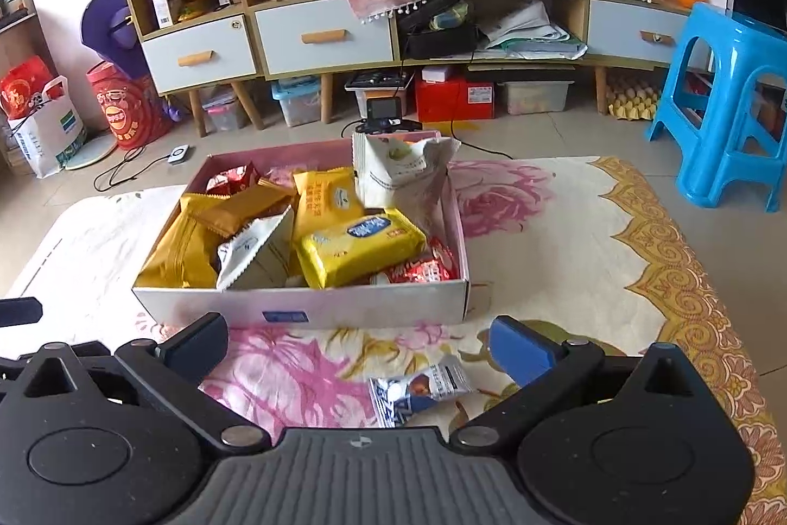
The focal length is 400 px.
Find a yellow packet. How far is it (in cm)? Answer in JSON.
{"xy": [344, 253], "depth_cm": 26.5}
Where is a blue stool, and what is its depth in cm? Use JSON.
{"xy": [706, 164], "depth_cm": 70.2}
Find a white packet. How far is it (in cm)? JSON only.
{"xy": [398, 174], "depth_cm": 29.7}
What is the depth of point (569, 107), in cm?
114.7
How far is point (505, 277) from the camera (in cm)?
30.1
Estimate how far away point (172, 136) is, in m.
1.363
